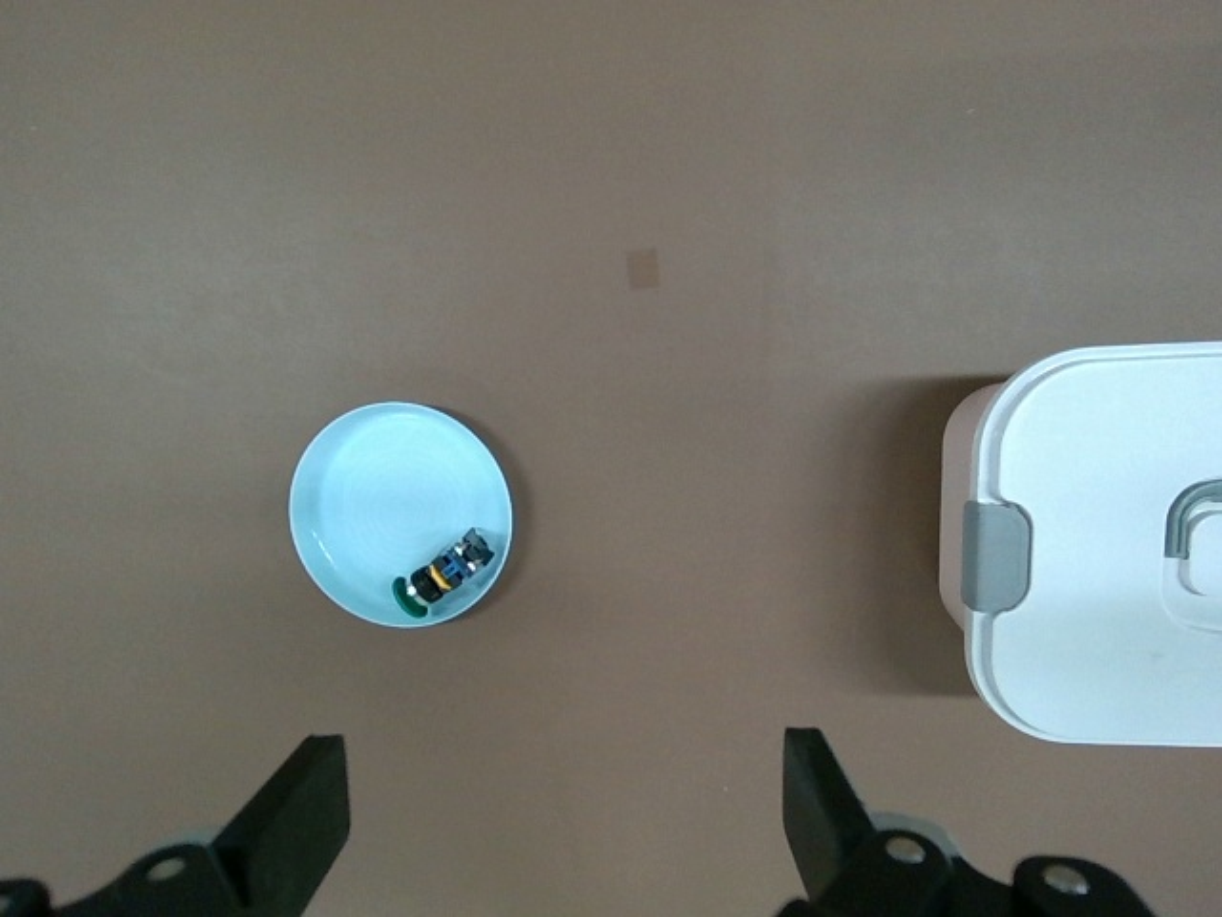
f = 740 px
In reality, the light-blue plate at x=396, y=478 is 18 cm wide.
